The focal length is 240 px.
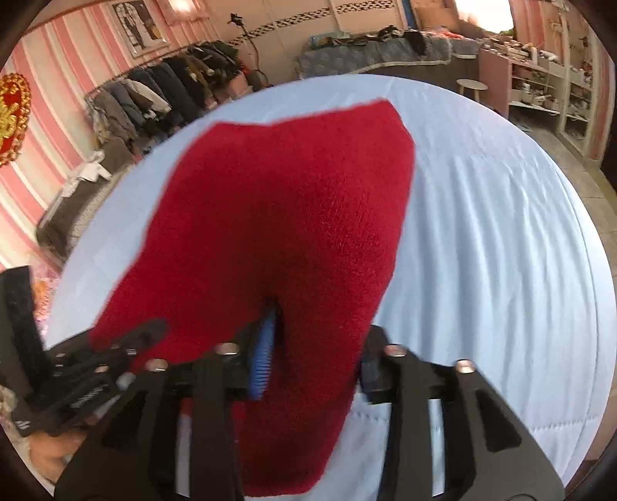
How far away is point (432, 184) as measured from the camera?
0.626ft

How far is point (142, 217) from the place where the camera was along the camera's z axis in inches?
14.46

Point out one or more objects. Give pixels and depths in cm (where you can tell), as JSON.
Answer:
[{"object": "round stool", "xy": [472, 87], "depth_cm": 129.3}, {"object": "loaded clothes rack", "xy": [162, 89], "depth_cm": 143.2}, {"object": "garment", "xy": [289, 216]}]

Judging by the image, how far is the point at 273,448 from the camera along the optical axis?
3.20 inches

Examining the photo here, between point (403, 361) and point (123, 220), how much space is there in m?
0.563

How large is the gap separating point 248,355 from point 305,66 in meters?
2.201

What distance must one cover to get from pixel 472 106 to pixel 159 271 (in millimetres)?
466

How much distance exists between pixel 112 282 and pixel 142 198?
0.225 m

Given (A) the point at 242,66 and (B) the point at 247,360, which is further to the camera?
(A) the point at 242,66

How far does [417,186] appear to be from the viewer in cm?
19.5

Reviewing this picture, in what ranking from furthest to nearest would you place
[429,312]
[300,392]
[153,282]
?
[153,282] > [429,312] > [300,392]

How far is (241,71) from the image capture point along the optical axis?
2.437m

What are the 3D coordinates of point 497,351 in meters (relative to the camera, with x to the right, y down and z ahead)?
(0.112, 0.063, 0.097)

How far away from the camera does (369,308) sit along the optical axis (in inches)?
3.55

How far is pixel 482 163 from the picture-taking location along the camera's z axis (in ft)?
0.617

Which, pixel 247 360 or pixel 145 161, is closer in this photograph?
pixel 247 360

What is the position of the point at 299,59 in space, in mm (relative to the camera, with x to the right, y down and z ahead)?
(-76, -1581, 1562)

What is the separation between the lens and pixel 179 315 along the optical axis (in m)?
0.143
